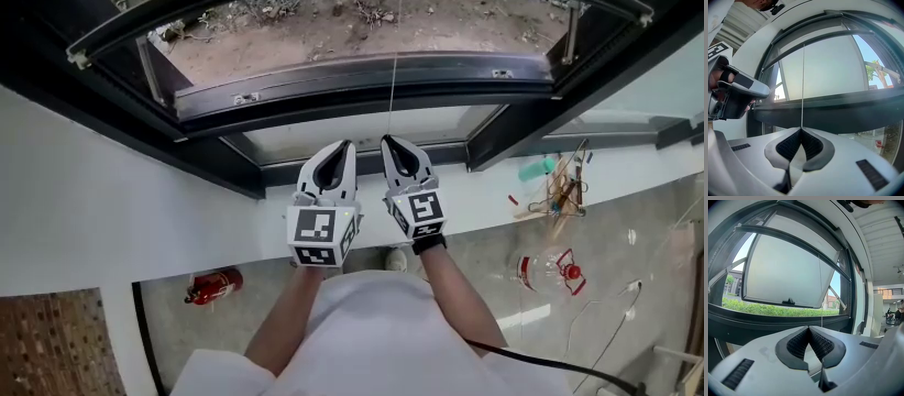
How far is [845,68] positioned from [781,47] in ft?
2.440

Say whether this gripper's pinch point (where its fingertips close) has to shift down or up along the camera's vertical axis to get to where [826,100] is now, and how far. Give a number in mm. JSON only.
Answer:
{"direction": "up", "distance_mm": 47}

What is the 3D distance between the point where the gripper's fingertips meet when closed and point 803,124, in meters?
0.066

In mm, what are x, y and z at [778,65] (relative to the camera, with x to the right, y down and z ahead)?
(-319, -392, 600)

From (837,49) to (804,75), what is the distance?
1.261ft

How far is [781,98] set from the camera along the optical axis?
0.581 metres

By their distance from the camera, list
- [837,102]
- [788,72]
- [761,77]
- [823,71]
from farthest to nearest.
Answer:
1. [788,72]
2. [823,71]
3. [761,77]
4. [837,102]

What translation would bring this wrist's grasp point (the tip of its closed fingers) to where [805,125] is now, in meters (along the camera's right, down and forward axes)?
(0.013, 0.029, 0.057)

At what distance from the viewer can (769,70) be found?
457 millimetres

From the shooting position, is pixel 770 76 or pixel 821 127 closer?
pixel 821 127

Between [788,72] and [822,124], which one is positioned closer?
[822,124]

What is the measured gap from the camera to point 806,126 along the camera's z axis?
16.0 cm

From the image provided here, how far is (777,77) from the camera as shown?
0.585 m

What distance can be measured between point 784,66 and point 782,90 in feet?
0.914

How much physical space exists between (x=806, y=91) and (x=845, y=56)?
46.1 centimetres

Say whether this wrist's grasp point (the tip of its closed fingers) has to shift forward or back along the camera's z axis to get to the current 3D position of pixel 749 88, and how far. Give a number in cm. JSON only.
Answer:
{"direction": "back", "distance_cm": 3.0}

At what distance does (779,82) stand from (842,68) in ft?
2.010

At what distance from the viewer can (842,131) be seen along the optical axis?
121 mm

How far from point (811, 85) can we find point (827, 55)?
0.995ft

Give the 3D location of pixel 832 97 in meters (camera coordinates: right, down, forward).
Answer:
(0.071, -0.002, 0.149)

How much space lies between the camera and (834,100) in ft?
0.436

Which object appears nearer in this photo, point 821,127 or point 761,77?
point 821,127

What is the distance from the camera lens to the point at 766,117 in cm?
24.3

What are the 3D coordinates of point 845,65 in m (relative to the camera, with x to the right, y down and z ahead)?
(0.321, -0.266, 0.394)

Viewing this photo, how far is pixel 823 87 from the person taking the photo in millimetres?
489

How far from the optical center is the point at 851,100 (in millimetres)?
116

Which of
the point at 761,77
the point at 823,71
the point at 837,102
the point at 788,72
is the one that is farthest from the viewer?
the point at 788,72
